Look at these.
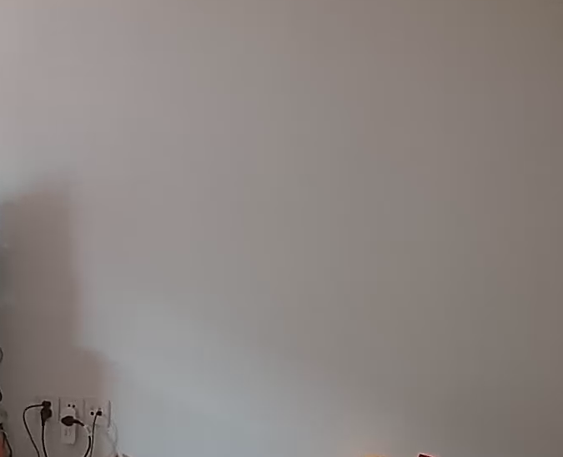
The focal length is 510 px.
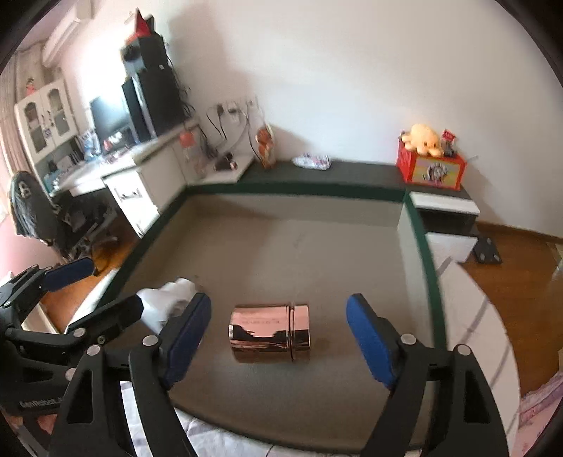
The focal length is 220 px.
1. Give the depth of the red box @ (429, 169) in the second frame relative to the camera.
77 cm.
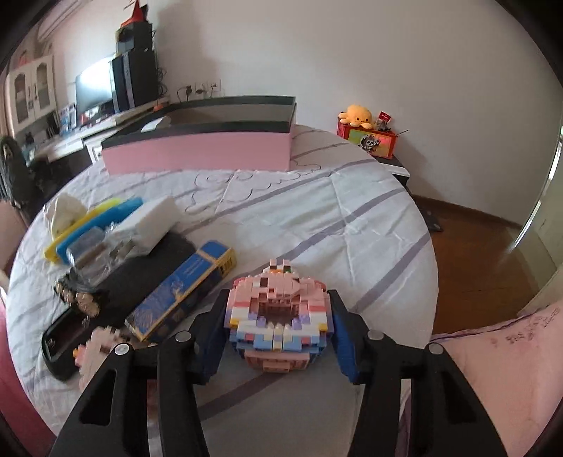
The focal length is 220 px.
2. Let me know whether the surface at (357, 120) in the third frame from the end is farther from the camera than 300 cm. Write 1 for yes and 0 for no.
0
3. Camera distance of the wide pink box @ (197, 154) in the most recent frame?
23 cm.
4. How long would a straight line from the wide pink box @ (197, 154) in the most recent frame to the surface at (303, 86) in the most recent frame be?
115 cm.
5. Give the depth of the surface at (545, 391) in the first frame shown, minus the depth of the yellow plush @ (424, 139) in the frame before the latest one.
88 cm.
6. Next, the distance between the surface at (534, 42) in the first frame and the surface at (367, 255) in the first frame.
121 cm.
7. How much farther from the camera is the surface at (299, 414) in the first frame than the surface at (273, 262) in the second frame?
127 cm.
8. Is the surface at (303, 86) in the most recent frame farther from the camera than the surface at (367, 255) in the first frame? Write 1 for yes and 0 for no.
0
